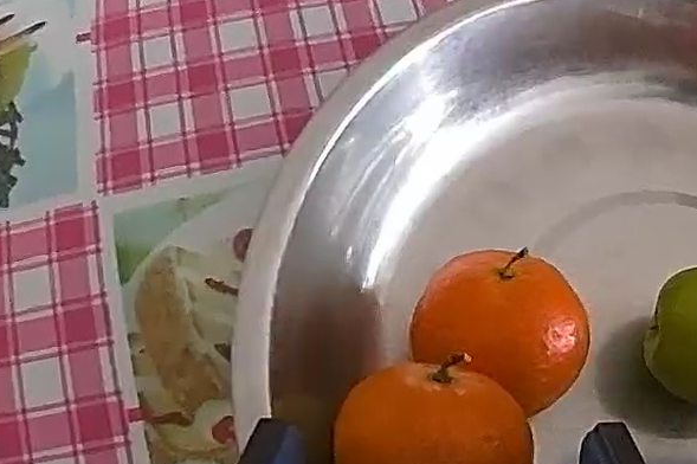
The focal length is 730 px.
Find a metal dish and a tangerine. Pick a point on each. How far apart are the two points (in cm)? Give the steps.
Metal dish: at (634, 130), depth ≈ 21.9 cm
Tangerine: at (510, 311), depth ≈ 15.5 cm
Offset across the image ≈ 6.8 cm
Depth offset = 21.9 - 15.5 = 6.4 cm
Total distance = √(offset across the image² + depth offset²) = √(6.8² + 6.4²) = 9.3 cm
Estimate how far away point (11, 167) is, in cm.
19.2
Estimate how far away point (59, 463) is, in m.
0.161
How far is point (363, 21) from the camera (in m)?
0.228
